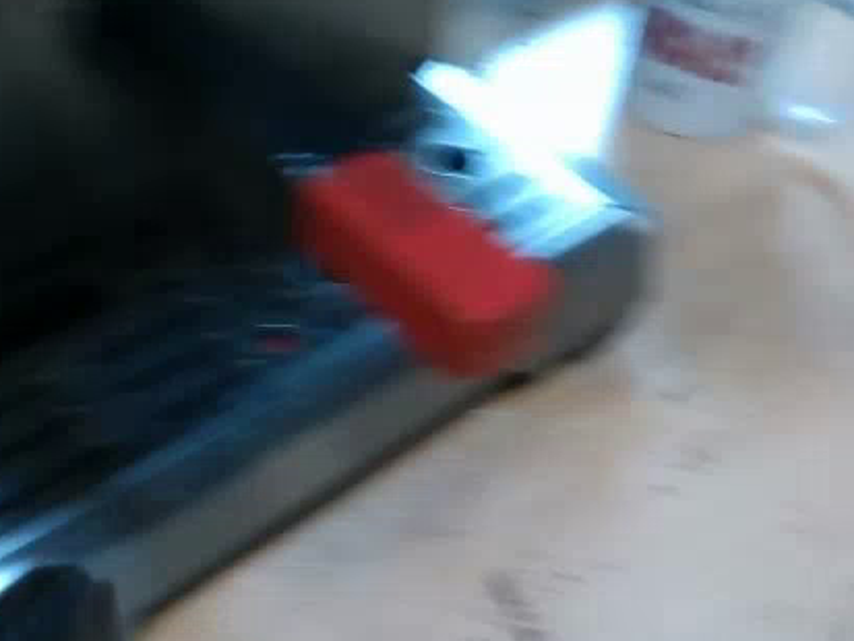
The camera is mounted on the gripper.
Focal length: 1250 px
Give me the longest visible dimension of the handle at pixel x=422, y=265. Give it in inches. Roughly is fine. 2 inches
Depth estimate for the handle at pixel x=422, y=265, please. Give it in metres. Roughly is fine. 0.22 metres
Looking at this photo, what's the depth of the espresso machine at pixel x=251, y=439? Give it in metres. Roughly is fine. 0.37 metres
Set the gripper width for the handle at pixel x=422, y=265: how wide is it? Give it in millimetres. 25 millimetres
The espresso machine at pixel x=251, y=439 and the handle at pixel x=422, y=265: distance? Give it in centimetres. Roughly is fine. 16 centimetres
